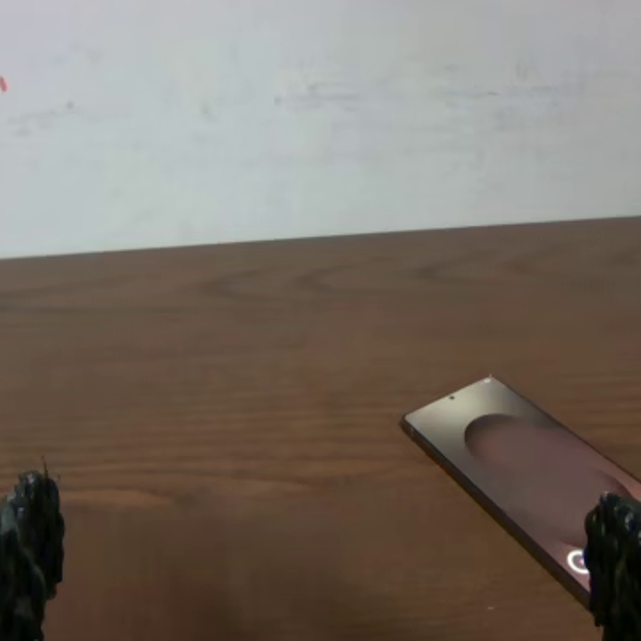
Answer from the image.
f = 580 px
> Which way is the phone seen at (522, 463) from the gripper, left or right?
Right.
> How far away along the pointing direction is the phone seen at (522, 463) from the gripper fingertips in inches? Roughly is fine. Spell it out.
Seven inches.
